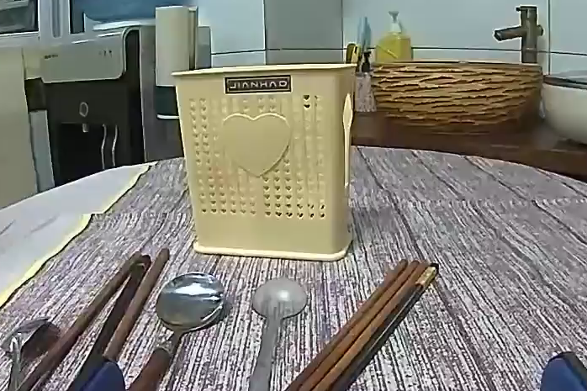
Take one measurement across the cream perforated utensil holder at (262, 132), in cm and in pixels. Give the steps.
Actual size ~ 13.3 cm
Opposite edges: (186, 161), (348, 161)
Apparent size = 348 - 186 = 162 px
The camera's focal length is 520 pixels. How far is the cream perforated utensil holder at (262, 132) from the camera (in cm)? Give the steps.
Depth = focal length * actual size / apparent size = 520 * 13.3 / 162 = 42.7 cm
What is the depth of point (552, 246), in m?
0.427
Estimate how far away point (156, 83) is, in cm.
101.6
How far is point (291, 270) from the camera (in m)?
0.398
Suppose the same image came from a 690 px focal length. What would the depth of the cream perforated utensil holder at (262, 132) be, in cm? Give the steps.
Depth = focal length * actual size / apparent size = 690 * 13.3 / 162 = 56.6 cm
